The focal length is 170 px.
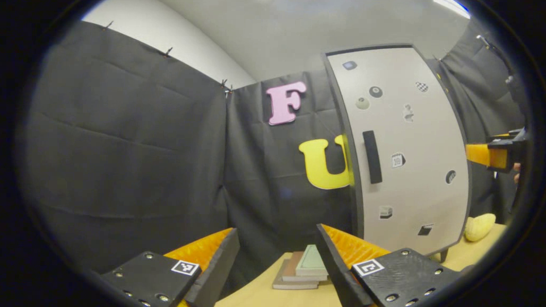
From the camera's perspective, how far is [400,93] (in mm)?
396

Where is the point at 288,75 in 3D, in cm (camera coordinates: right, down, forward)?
(12.5, -70.2, 121.2)

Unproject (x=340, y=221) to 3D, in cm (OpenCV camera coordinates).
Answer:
(36.7, 43.5, 81.5)

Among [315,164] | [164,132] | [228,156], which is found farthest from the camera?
[228,156]

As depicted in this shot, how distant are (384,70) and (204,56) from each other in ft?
6.240

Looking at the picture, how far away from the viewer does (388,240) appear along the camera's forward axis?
13.52 inches

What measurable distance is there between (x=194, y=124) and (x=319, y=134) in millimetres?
794

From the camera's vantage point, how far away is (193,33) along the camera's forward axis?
4.537 feet

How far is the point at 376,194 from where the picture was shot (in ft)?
1.293

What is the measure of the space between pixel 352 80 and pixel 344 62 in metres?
0.105

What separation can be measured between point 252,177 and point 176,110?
677mm

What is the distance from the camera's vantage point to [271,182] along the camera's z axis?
3.400ft

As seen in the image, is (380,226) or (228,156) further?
(228,156)

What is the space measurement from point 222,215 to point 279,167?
53.0cm

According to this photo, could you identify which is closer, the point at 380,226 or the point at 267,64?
the point at 380,226

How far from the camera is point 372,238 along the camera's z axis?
1.210ft

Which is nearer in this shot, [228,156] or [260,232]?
[260,232]

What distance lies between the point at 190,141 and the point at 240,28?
6.190ft

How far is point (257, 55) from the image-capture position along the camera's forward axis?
86.81 inches

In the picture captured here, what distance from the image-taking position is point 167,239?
612mm

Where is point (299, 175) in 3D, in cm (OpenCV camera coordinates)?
(15.3, 14.7, 98.6)

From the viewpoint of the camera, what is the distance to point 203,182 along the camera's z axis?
95.9cm

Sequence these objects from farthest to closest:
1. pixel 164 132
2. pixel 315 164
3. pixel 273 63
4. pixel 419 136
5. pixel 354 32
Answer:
pixel 273 63
pixel 354 32
pixel 315 164
pixel 164 132
pixel 419 136
